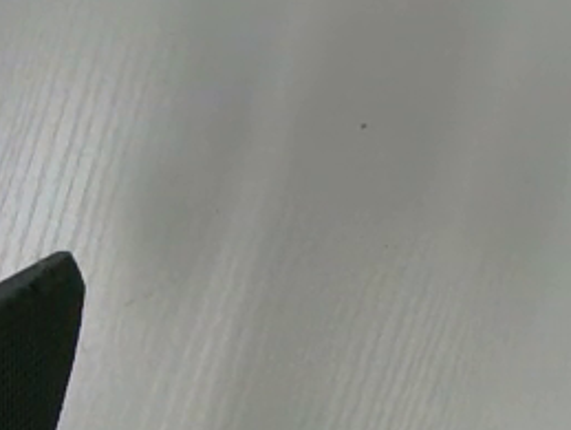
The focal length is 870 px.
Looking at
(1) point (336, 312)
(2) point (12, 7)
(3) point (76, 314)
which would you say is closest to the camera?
(3) point (76, 314)

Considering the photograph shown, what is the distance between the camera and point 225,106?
0.966ft

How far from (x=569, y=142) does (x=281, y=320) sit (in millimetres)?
123

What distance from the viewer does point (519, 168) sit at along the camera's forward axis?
0.308 m

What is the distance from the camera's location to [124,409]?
0.299m

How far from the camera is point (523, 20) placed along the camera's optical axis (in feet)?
0.997

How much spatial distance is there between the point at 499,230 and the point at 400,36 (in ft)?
0.257

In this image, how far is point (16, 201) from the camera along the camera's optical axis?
0.949 feet

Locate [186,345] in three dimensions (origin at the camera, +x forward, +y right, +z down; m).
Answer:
(0.300, -0.033, 0.044)

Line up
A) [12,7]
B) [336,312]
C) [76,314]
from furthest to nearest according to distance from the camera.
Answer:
[336,312] > [12,7] > [76,314]

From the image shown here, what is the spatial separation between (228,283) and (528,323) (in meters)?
0.110

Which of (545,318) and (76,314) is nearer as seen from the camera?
(76,314)

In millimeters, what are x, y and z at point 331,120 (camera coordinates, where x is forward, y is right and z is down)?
(299, 16, -33)

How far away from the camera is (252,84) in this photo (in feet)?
0.967

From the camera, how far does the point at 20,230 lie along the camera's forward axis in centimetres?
29.0

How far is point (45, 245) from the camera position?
0.291m

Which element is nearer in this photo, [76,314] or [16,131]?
[76,314]

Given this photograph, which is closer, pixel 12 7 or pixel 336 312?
pixel 12 7

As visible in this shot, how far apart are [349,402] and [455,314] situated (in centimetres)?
4.9

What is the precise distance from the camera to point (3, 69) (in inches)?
11.22

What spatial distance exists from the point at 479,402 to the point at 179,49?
164mm

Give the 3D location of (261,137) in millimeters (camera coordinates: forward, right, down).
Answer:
(297, -8, -27)

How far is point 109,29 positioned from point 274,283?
102mm
